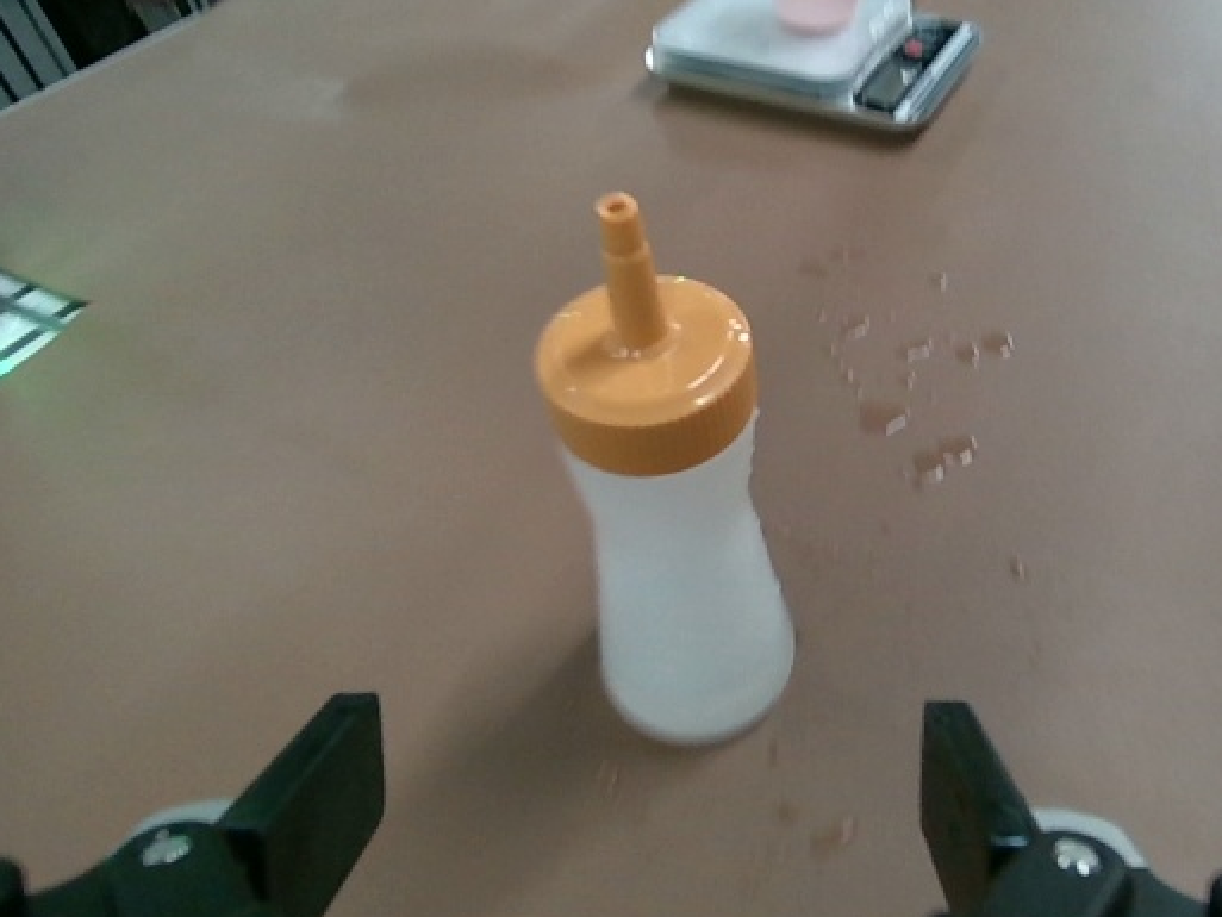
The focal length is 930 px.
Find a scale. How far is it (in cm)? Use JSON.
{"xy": [875, 75], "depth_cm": 59.8}
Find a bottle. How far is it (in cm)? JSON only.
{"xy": [644, 360], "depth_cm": 22.1}
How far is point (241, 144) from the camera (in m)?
0.617
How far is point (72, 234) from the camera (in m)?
0.554
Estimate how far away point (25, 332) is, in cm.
49.1
